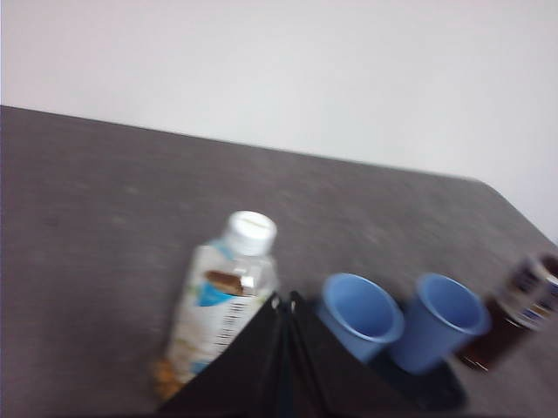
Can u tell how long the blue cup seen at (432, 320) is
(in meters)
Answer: 0.121 m.
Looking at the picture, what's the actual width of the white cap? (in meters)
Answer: 0.035 m.
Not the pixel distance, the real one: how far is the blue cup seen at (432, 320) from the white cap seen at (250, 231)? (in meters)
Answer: 0.272 m.
